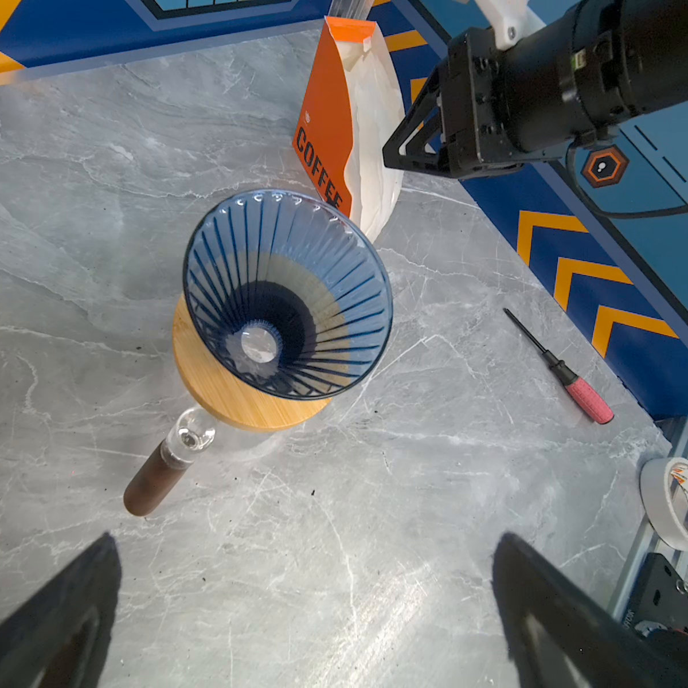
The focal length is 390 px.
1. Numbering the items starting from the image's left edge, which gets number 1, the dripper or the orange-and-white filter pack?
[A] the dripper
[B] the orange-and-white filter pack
[A] the dripper
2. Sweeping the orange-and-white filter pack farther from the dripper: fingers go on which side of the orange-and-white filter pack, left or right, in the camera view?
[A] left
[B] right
[A] left
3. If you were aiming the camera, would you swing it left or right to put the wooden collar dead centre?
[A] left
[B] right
[A] left
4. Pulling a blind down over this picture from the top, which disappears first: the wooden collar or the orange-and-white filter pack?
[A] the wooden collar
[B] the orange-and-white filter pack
[B] the orange-and-white filter pack
